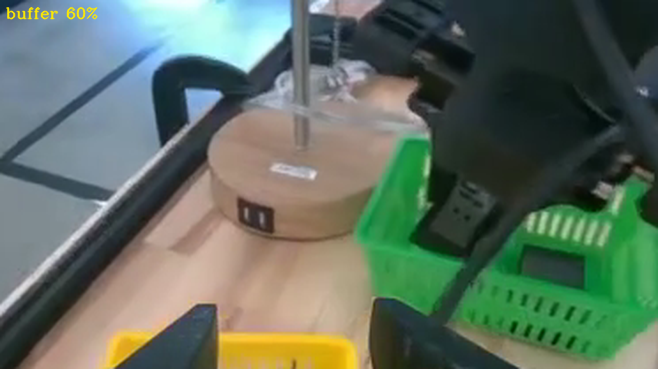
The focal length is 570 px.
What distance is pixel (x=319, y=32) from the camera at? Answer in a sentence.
Pixel (x=319, y=32) sits 2.0 ft from the camera.
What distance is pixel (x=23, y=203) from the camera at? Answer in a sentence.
Along the camera's viewing axis, pixel (x=23, y=203) is 5.7 ft out.
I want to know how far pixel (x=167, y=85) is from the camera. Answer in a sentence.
Relative to the camera, pixel (x=167, y=85) sits at a depth of 1.7 ft.
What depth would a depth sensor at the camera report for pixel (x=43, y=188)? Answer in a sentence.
Measured from the camera, pixel (x=43, y=188) is 6.0 ft away.
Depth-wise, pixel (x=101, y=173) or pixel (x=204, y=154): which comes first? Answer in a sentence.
Comparing how far pixel (x=101, y=173) and pixel (x=204, y=154) are from the camera, the nearer is pixel (x=204, y=154).
